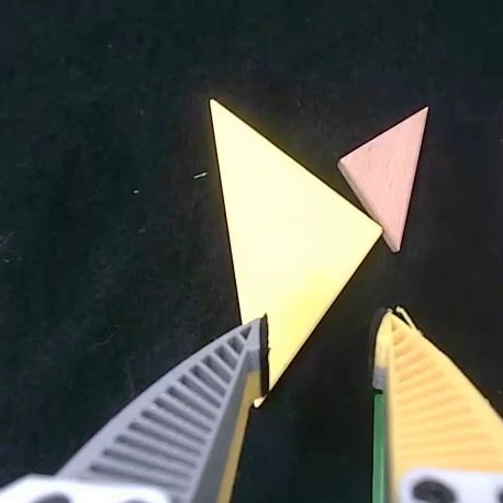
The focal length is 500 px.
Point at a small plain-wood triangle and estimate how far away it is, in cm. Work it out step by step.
Location: (388, 177)
Opposite edges: (337, 165), (413, 180)
Span in pixels = √((413 - 337)² + (180 - 165)²) = 77 px
Actual span ≈ 2.6 cm
Depth = focal length · actual span / span in pixels = 500 · 2.6 / 77 = 16.9 cm
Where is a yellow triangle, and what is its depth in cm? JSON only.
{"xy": [284, 243], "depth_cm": 15.6}
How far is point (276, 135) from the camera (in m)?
0.163
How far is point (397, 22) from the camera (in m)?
0.171
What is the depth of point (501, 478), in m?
0.077
